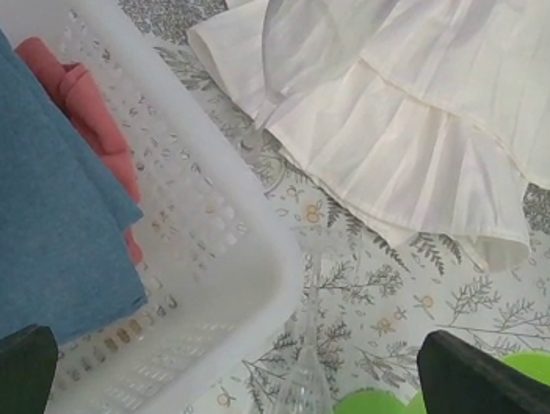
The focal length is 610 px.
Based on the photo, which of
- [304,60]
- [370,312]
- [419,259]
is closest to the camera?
[304,60]

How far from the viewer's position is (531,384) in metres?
0.11

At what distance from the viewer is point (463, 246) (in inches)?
18.83

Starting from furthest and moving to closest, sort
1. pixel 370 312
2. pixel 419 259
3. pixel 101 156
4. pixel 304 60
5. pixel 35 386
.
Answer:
pixel 419 259 > pixel 370 312 > pixel 101 156 > pixel 304 60 > pixel 35 386

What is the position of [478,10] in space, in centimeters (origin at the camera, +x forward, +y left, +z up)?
(50.1, -15.9, 15.3)

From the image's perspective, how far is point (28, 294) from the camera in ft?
0.99

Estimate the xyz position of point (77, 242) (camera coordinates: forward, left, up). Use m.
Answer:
(0.306, 0.101, -0.018)

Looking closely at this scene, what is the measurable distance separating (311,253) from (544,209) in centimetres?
21.7

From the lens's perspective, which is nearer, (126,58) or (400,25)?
(126,58)

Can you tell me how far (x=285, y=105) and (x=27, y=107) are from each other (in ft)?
0.68

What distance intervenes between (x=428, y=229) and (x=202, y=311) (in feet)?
0.58

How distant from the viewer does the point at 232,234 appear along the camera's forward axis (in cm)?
33.6

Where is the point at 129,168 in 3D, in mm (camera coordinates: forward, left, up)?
(352, 84, 22)

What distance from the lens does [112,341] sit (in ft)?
1.22

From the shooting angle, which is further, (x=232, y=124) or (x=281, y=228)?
(x=232, y=124)

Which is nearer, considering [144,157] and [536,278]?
[144,157]

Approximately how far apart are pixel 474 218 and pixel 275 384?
0.584 ft

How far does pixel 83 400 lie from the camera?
34.2cm

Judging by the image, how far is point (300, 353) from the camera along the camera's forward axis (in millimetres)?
411

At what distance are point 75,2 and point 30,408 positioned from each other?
0.887ft

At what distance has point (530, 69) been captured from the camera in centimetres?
50.7

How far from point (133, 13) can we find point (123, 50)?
15.0cm

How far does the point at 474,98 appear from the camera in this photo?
18.55 inches
